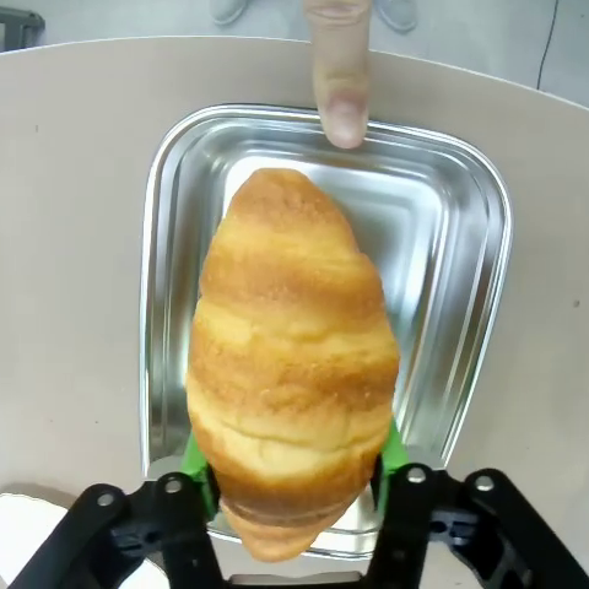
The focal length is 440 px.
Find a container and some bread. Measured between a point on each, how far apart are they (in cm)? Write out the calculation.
Container: at (473, 307), depth ≈ 15.3 cm
Bread: at (291, 356), depth ≈ 10.0 cm
Gap in the image plane ≈ 7.1 cm
Depth gap = 15.3 − 10.0 = 5.3 cm
Total distance = √(gap in the image plane² + depth gap²) = √(7.1² + 5.3²) = 8.9 cm
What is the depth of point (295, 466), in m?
0.10
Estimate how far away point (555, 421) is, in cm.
20.7
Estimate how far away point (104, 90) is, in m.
0.19
